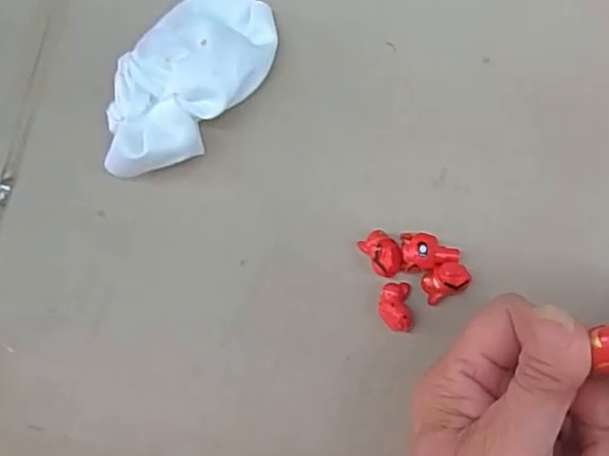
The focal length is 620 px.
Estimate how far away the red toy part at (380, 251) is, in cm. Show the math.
Edges: (370, 232), (398, 273)
True size ≈ 2.1 cm
Size in the image = sqrt((398 - 370)^2 + (273 - 232)^2) = 50 px
Depth = focal length * true size / size in the image = 620 * 2.1 / 50 = 26.0 cm
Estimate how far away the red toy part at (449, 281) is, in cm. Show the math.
Edges: (422, 291), (467, 269)
True size ≈ 2.1 cm
Size in the image = sqrt((467 - 422)^2 + (291 - 269)^2) = 50 px
Depth = focal length * true size / size in the image = 620 * 2.1 / 50 = 26.0 cm
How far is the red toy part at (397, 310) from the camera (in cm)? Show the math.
Edges: (393, 282), (396, 332)
True size ≈ 2.2 cm
Size in the image = sqrt((396 - 393)^2 + (332 - 282)^2) = 50 px
Depth = focal length * true size / size in the image = 620 * 2.2 / 50 = 27.3 cm
